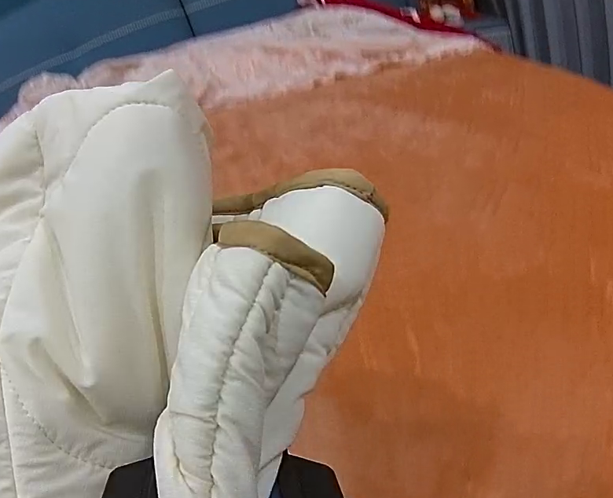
The depth of the spot at pixel (604, 96) is 93 cm.
From the lens, the spot at pixel (214, 354) is about 9 cm away.
Of the pair the spot at pixel (302, 104) and the spot at pixel (36, 49), the one farther out is the spot at pixel (36, 49).
The distance between the camera and the spot at pixel (230, 457) comes out to 8 cm.
As the crow flies, the spot at pixel (214, 354) to the spot at pixel (302, 104) is 123 cm.
Comparing the spot at pixel (435, 294) with the spot at pixel (520, 105), the nearer to the camera is the spot at pixel (435, 294).
